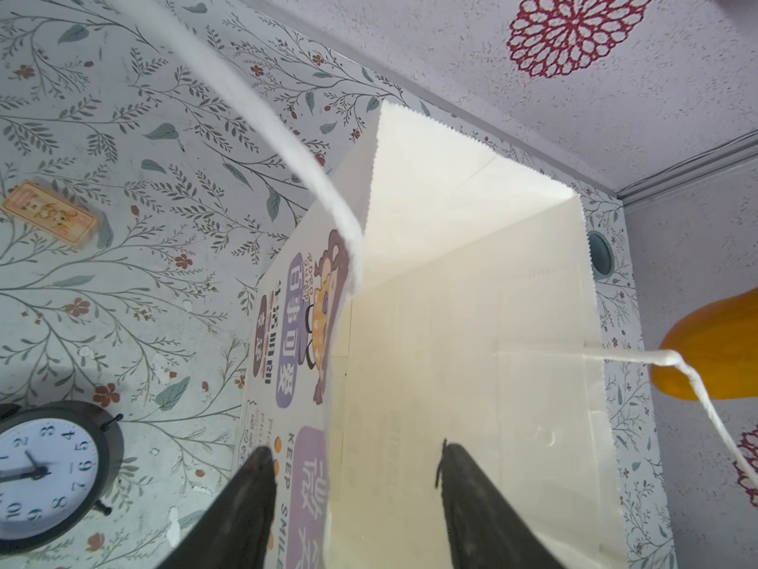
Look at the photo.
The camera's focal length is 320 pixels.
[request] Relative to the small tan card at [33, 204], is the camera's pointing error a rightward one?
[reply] yes
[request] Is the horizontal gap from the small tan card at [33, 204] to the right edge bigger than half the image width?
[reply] yes
